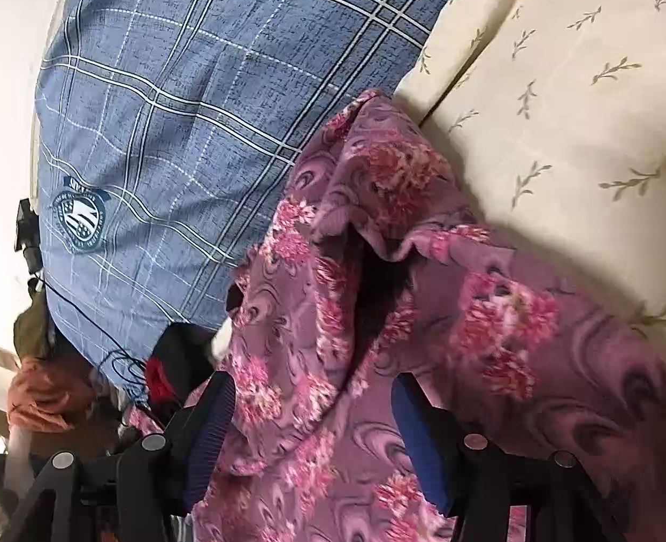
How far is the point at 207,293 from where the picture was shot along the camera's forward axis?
1.310 ft

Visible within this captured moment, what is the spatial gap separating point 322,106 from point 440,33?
11.5 centimetres

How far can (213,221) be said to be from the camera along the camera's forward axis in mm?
334

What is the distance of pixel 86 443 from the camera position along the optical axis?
0.575m

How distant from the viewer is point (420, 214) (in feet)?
0.440

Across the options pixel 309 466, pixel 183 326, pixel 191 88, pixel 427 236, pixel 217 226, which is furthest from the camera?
pixel 183 326

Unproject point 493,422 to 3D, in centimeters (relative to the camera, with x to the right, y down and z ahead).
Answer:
(5.4, 4.9, 9.2)

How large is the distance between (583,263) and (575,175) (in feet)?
0.113

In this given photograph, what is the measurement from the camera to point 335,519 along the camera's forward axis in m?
0.130

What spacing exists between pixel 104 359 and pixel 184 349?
0.323 metres

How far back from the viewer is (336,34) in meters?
0.205

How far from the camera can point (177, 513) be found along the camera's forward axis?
5.5 centimetres

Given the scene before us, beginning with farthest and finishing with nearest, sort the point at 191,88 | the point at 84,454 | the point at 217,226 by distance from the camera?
the point at 84,454 → the point at 217,226 → the point at 191,88

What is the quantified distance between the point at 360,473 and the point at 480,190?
0.143 metres

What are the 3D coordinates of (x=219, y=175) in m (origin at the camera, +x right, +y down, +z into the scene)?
(-0.110, -0.095, 0.301)

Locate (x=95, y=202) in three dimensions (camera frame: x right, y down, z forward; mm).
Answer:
(-307, -96, 343)

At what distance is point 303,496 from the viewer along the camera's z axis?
16.0cm

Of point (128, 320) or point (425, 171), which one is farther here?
point (128, 320)

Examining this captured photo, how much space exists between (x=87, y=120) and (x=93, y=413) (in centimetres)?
73.9

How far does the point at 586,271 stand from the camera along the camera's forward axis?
8.5cm

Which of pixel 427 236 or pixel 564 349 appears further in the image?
pixel 427 236

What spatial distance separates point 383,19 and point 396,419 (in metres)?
0.257

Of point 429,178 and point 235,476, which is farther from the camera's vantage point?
point 235,476
